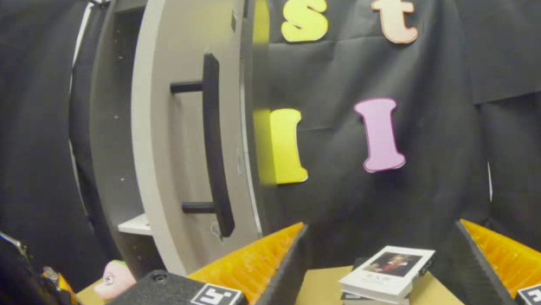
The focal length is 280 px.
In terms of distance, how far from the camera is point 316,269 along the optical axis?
1.01 metres

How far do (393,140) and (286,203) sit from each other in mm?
484

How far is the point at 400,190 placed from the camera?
0.97 meters

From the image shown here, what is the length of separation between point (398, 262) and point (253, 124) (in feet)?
2.00

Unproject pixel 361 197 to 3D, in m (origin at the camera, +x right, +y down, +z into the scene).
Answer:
(0.334, 0.197, 0.999)

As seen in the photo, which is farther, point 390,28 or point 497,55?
point 390,28

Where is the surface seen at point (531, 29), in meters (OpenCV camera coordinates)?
(0.782, -0.441, 0.489)

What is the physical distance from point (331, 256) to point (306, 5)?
1180 mm

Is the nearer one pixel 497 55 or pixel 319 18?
pixel 497 55

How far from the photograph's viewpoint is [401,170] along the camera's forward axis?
38.22 inches

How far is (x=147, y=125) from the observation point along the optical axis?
0.572ft

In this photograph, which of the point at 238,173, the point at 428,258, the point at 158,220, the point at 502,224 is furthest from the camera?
the point at 502,224

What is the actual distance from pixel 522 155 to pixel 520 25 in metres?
0.54

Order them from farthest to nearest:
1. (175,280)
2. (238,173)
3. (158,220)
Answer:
(238,173) > (158,220) > (175,280)

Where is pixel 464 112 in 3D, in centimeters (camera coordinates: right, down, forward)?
(76.1, -17.3, 89.1)

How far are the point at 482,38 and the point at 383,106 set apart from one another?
522mm

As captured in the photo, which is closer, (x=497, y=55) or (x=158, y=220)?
(x=158, y=220)

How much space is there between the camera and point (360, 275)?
2.288ft

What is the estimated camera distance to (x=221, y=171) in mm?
213

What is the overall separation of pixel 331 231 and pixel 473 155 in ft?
2.22

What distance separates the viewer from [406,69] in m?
0.94

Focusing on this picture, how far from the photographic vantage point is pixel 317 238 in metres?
1.03

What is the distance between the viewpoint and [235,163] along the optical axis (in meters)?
0.46
